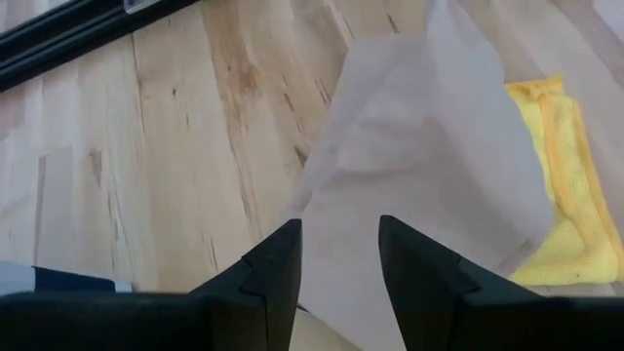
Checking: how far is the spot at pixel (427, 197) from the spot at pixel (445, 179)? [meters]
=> approx. 0.019m
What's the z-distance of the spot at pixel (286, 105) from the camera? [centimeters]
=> approx. 29.9cm
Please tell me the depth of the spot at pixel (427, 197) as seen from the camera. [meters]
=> approx. 0.241m
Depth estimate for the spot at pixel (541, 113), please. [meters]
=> approx. 0.239m
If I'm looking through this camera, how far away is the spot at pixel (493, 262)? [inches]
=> approx. 8.5in
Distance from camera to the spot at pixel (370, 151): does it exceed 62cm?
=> nope
